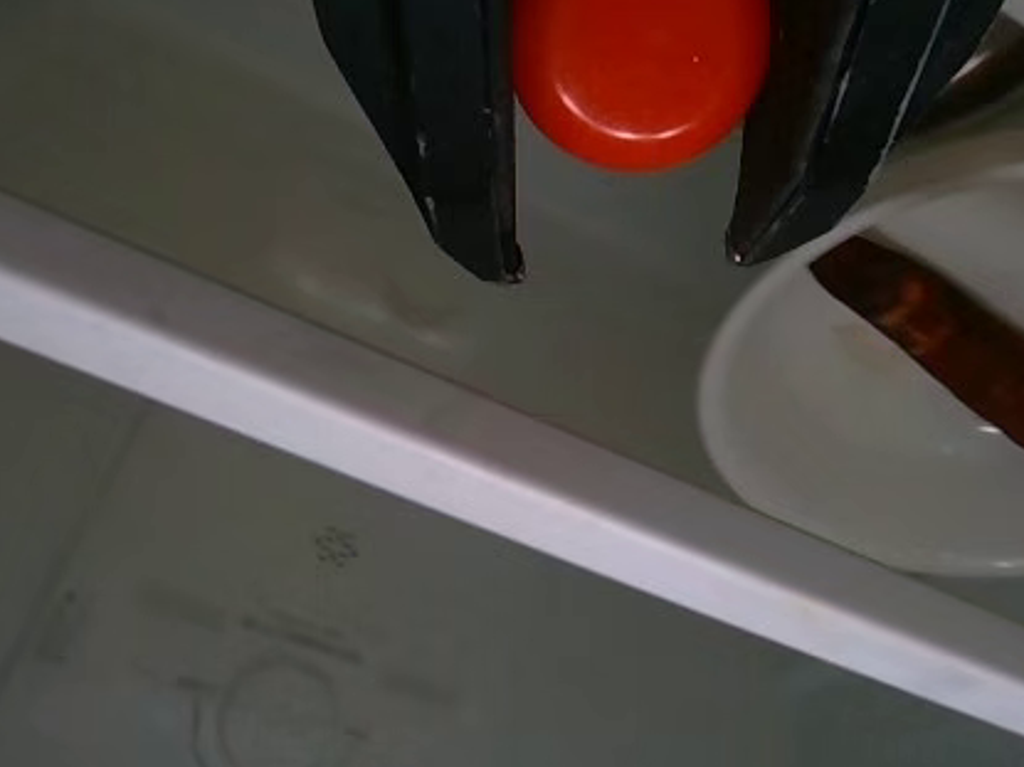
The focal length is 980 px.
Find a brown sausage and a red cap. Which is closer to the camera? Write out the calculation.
Brown sausage: at (966, 351), depth ≈ 26.1 cm
Red cap: at (637, 28), depth ≈ 8.1 cm
Comparison: 8.1 < 26.1
Answer: red cap
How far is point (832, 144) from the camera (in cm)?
8.2
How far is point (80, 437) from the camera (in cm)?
32.5
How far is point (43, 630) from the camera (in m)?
0.284
